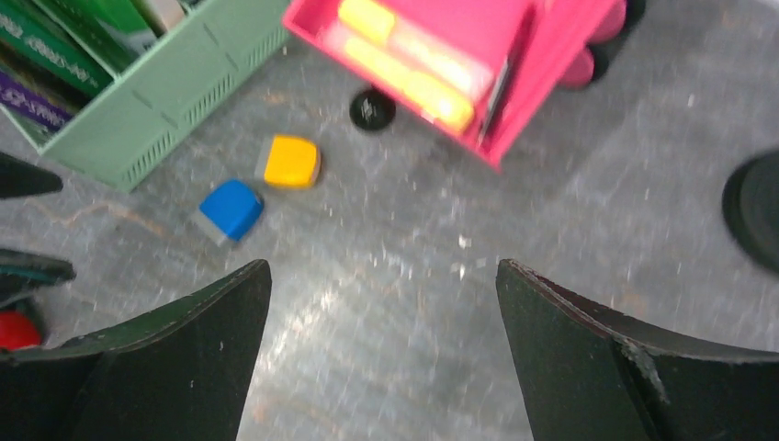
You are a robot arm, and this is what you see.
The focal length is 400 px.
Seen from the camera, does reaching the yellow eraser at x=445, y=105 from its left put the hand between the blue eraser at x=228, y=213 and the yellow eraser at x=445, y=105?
yes

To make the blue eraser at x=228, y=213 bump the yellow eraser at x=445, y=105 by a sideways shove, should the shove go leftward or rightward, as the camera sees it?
rightward

